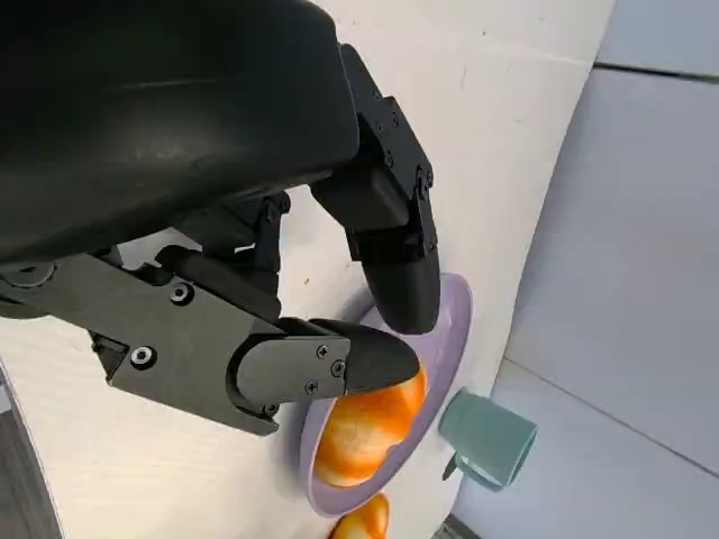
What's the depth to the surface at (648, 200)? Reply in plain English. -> Seen from the camera, the surface at (648, 200) lies at a depth of 47.2 centimeters.
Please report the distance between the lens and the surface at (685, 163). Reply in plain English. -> The distance from the camera to the surface at (685, 163) comes out to 44.0 centimeters.
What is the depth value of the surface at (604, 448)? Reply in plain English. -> Looking through the camera, the surface at (604, 448) is about 58.6 centimeters away.
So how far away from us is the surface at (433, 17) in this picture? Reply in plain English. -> As far as I can tell, the surface at (433, 17) is 23.8 centimeters from the camera.
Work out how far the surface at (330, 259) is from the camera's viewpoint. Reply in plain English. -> As far as I can tell, the surface at (330, 259) is 24.8 centimeters from the camera.
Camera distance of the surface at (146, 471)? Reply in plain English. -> The camera is separated from the surface at (146, 471) by 19.7 centimeters.
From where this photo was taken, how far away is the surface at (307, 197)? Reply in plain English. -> The distance from the camera to the surface at (307, 197) comes out to 21.5 centimeters.
